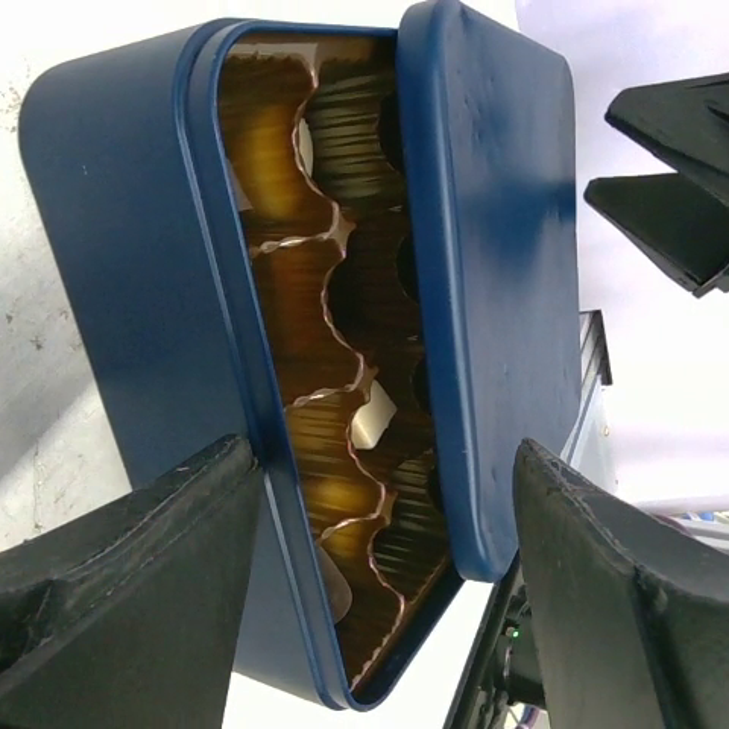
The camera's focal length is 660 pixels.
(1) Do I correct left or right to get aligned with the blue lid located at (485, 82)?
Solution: Right, I think.
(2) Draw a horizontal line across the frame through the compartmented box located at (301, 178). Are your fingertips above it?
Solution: No.
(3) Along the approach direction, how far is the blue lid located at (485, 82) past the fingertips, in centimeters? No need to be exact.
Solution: 11 cm along the approach axis.
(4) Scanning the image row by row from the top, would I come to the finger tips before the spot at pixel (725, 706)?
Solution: Yes.
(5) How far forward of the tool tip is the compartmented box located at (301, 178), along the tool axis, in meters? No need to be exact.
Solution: Close to 0.07 m.
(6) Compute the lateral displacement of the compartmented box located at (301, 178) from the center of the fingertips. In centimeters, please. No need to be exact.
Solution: 2 cm to the left, approximately.
